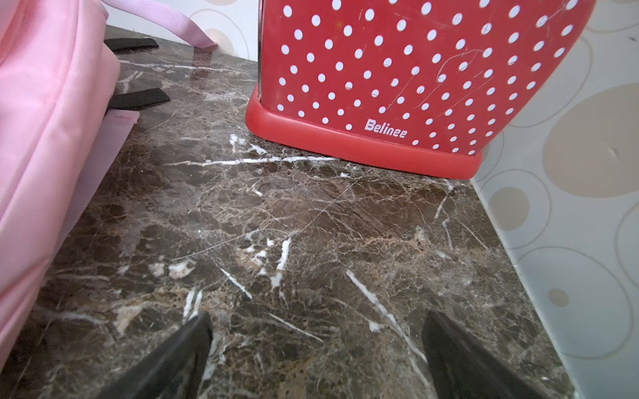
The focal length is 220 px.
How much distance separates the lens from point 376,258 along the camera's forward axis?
0.653 feet

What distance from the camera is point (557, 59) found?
0.178m

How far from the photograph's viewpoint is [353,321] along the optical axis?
0.541ft

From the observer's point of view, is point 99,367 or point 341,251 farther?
point 341,251

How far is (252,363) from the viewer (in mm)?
138

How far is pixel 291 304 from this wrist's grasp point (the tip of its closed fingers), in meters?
0.073

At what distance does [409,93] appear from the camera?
0.196 meters

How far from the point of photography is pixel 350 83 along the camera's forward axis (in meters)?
0.192

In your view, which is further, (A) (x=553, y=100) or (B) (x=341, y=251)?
(A) (x=553, y=100)

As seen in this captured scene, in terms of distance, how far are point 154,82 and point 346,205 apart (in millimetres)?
268

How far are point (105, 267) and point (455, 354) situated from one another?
0.665 feet

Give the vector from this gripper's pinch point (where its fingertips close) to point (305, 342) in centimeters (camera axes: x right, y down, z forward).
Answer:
(-0.9, 4.0, 5.6)

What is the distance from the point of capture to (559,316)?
9.63 inches

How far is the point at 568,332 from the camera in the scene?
23.6 centimetres

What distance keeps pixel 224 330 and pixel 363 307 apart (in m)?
0.100

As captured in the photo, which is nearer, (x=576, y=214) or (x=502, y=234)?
(x=576, y=214)

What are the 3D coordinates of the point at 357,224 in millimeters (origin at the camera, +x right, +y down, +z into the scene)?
(39, 24, 216)

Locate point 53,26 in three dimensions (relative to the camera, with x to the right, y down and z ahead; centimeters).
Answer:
(-17.3, -10.5, 14.6)

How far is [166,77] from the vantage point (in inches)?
11.00

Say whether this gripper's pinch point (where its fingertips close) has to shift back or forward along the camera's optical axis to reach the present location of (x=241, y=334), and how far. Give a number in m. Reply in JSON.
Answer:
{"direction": "forward", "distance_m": 0.050}

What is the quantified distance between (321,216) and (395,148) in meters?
0.106

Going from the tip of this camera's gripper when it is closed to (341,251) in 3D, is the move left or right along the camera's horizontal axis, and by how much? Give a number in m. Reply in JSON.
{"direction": "right", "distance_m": 0.021}

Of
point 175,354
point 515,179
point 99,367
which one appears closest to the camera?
point 175,354

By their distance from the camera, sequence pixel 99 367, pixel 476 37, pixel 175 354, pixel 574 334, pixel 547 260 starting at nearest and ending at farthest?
pixel 175 354
pixel 99 367
pixel 476 37
pixel 574 334
pixel 547 260

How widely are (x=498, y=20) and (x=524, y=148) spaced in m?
0.220

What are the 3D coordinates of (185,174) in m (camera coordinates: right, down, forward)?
(-0.122, -0.021, 0.205)

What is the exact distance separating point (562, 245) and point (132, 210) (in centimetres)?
43.0
